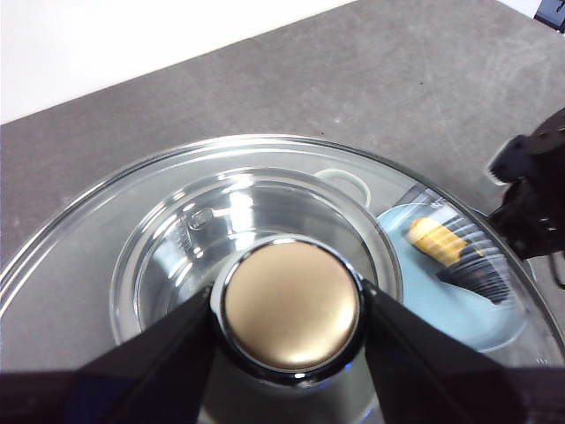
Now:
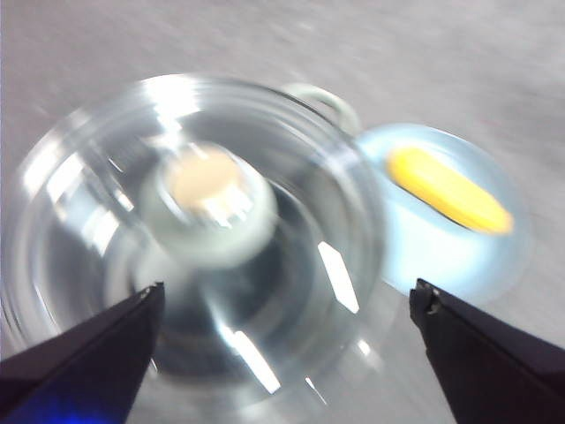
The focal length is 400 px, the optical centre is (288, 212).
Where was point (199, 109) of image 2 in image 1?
[257, 188]
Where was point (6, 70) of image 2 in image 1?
[114, 160]
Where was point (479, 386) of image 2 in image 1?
on the gripper
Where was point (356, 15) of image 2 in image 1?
[383, 119]
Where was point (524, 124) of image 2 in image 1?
hidden
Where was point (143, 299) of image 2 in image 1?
on the gripper
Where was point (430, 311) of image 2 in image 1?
on the gripper
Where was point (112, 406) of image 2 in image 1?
on the gripper
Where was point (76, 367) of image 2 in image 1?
on the gripper
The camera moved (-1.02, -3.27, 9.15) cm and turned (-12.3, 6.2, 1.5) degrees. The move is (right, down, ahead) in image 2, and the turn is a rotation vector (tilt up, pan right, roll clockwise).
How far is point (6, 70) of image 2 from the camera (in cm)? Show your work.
Same point in image 1: (114, 160)
Lens distortion: small
Without the rotation = (114, 160) rotated by (12.3, -6.2, -1.5) degrees = (46, 69)
Shift in x = 46 - 6 = 40 px
Pixels from centre = 46 - 288 = -242 px
Depth = (focal length * move right - pixels from centre * move ahead) / shift = (400 * (-1.02) - (-242) * 9.15) / 40 = (-408 - (-2214.3)) / 40 = 1806.3 / 40 = 45.2 cm
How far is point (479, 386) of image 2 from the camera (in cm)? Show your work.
Same point in image 1: it moves with the camera, so can't triangulate
Depth ≈ 9.7 cm
